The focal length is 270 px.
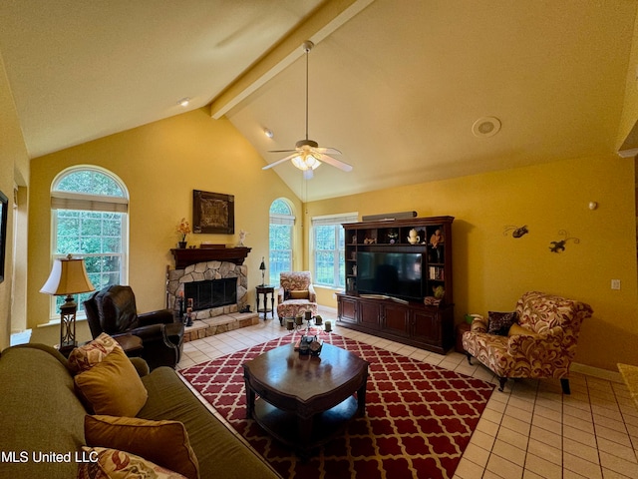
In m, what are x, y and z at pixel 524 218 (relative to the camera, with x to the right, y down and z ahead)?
(2.84, -0.30, 3.70)

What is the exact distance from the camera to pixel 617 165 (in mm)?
3109

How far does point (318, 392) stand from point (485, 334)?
8.09 ft

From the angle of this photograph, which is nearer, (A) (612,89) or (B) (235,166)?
(A) (612,89)

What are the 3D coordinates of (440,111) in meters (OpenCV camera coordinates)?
(1.56, -1.65, 3.47)

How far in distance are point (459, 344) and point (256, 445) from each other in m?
3.01

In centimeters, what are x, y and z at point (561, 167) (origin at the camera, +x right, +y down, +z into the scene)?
(312, -93, 345)

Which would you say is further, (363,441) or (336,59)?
(336,59)

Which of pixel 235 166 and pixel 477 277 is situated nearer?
pixel 477 277

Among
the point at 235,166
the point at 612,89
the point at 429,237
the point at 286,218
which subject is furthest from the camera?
the point at 286,218

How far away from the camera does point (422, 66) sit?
3051 millimetres

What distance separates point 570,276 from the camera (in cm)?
337

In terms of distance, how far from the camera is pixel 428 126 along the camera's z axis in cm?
373

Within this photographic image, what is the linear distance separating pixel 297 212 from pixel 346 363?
4710mm

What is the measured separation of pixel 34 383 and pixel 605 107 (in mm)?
5030

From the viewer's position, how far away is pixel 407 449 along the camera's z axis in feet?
6.85

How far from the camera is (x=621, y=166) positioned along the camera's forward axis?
3.09 meters

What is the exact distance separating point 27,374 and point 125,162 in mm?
3865

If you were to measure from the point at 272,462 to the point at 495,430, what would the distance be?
1.88 m

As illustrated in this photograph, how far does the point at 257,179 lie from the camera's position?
19.4ft

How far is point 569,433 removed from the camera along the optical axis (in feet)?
7.42

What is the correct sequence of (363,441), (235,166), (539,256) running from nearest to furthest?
(363,441), (539,256), (235,166)

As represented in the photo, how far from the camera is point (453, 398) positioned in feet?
9.04
